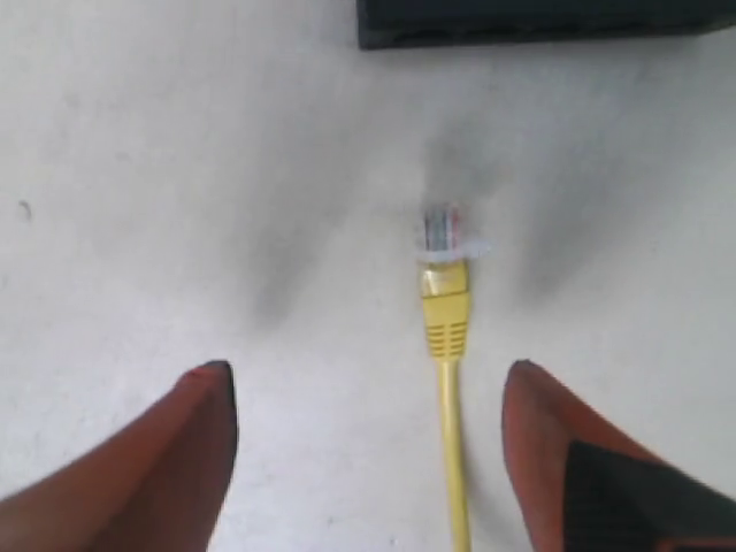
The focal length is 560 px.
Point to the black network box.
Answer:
[541, 21]

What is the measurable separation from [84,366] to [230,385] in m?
0.051

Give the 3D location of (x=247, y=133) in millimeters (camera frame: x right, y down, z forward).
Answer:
(-27, -27, 131)

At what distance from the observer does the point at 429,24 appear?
0.107 meters

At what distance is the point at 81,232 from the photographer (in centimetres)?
13.3

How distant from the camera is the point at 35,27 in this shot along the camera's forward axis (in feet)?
0.403

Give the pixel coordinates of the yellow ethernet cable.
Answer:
(445,309)

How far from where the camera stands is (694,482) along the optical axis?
76mm

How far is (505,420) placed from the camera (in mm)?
118

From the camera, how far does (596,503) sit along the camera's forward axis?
0.253 ft

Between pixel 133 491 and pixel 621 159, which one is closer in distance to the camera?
pixel 133 491

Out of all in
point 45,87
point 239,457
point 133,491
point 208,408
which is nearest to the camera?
point 133,491

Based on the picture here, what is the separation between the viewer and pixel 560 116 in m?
0.136

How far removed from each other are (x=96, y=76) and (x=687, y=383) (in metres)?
0.165

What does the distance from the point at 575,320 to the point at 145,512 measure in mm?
111

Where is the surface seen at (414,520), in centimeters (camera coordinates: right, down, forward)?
(1.3, 7.3, 15.5)

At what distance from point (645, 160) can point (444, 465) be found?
93 millimetres

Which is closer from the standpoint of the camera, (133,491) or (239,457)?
(133,491)

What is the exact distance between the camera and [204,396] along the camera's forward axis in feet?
0.321
